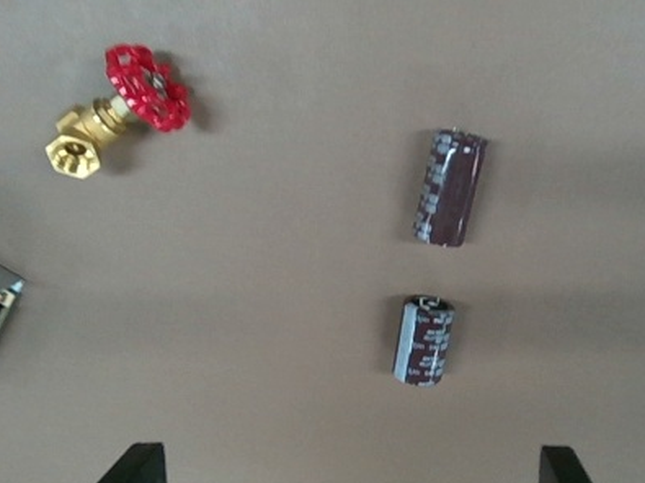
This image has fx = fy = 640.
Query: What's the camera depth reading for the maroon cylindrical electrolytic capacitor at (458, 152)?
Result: 33.5 centimetres
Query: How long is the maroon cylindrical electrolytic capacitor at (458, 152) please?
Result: 6.1 centimetres
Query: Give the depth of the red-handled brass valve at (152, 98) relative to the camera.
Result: 31.8 centimetres
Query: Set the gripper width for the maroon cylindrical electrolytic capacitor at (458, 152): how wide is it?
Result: 2.7 centimetres
